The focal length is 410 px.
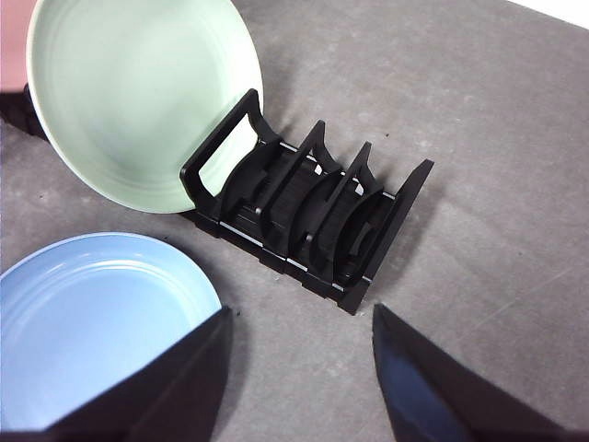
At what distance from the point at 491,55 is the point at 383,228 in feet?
1.03

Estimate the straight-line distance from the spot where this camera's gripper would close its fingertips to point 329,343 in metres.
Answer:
0.22

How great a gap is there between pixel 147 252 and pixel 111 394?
27.5 cm

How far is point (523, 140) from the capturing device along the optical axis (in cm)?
43.8

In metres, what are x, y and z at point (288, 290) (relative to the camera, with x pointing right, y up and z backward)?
(-0.011, -0.060, -0.353)

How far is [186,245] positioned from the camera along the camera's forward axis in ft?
1.22

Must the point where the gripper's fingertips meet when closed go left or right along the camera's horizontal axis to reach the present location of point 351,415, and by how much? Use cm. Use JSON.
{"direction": "right", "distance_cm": 3.6}

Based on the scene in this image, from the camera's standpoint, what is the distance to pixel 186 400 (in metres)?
0.09

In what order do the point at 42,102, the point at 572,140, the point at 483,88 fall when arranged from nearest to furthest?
the point at 42,102 → the point at 572,140 → the point at 483,88

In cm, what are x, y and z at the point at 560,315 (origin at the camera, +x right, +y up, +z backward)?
(21.8, -8.1, -35.1)

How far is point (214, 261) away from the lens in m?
0.36

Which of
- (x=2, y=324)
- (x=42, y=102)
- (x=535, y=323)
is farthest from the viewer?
(x=535, y=323)

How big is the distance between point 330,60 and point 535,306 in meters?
0.33

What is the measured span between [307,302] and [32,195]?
0.27 metres

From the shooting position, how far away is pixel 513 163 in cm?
42.4

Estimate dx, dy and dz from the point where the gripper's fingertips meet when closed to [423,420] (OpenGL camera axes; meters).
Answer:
(0.023, -0.011, 0.040)

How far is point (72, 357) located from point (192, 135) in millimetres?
205

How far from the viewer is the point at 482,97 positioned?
1.526 ft

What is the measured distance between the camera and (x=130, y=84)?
32.9 cm

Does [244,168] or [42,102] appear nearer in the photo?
[42,102]

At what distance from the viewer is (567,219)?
1.297 feet

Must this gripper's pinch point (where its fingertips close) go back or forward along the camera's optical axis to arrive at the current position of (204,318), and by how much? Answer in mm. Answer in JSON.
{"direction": "forward", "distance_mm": 198}

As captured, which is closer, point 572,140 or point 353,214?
point 353,214

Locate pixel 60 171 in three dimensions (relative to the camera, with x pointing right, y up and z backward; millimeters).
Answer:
(-231, 46, -399)

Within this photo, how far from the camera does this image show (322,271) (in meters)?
0.33

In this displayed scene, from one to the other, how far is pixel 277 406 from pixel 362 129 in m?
0.28
